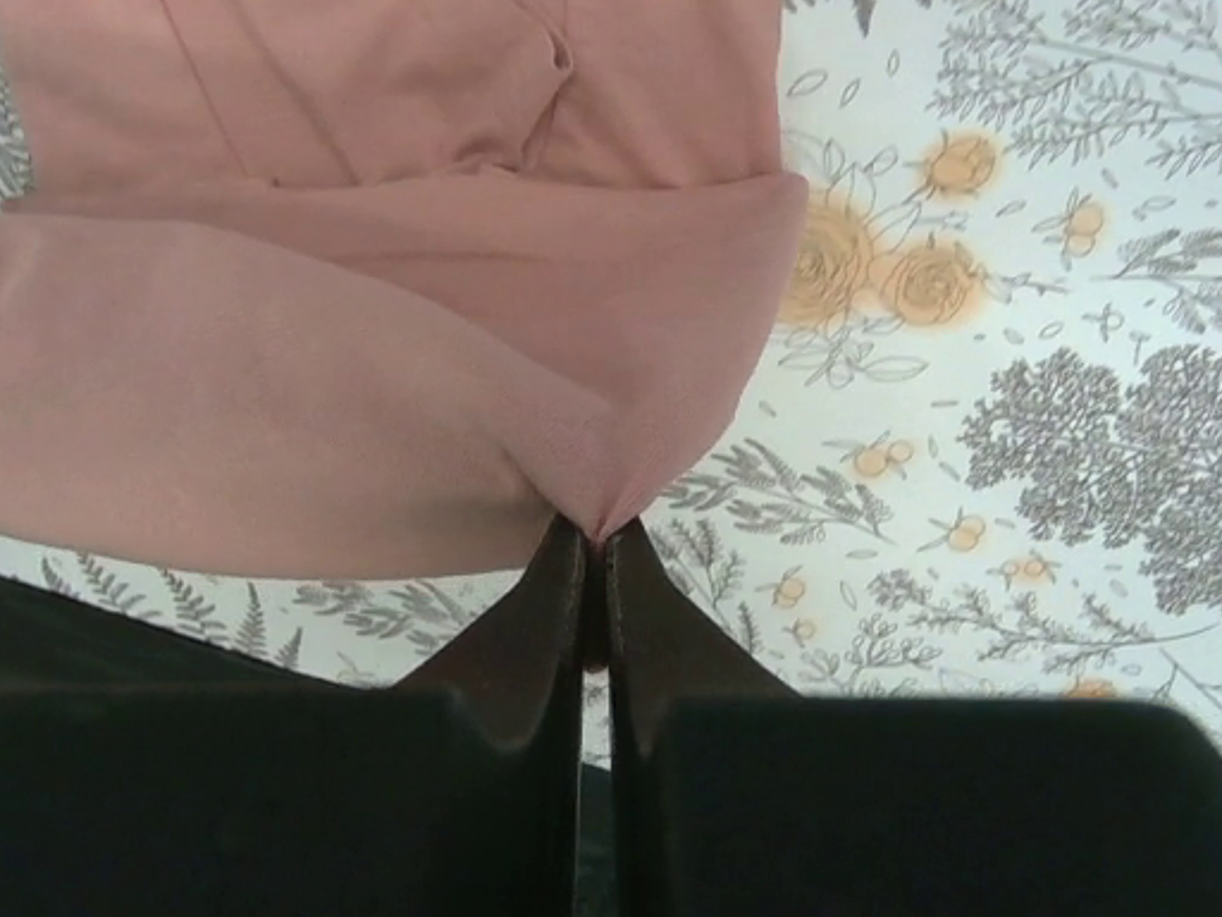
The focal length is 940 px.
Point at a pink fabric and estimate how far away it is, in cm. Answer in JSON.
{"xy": [397, 254], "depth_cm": 28.4}
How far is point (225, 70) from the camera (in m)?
0.294
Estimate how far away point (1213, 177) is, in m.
0.290
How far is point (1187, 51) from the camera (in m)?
0.277
